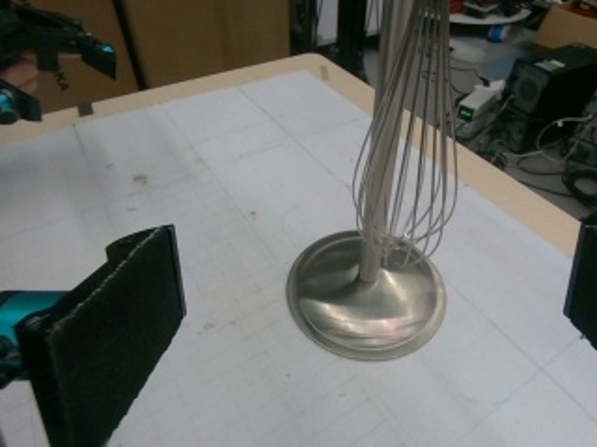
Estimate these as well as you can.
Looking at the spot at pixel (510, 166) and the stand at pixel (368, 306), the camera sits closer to the stand at pixel (368, 306).
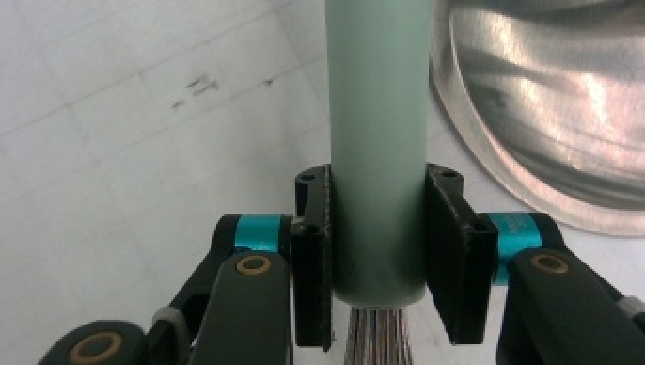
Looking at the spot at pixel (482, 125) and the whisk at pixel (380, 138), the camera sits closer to the whisk at pixel (380, 138).
